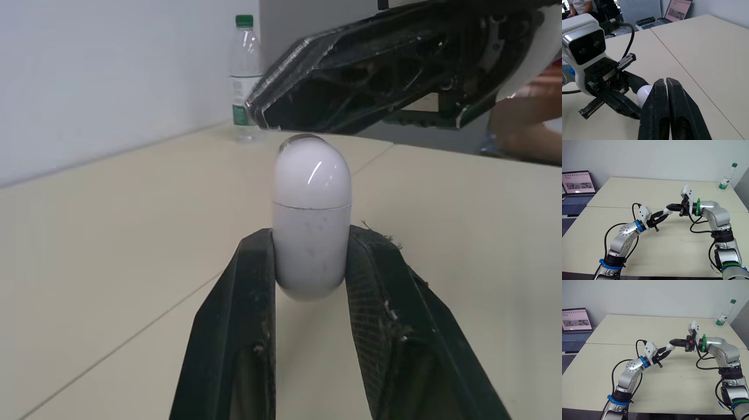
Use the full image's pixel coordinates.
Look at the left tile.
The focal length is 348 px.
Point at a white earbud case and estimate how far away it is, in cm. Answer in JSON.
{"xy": [308, 218], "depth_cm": 8.1}
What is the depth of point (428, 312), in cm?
6.4
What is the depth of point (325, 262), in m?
0.084
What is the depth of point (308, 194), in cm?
8.0
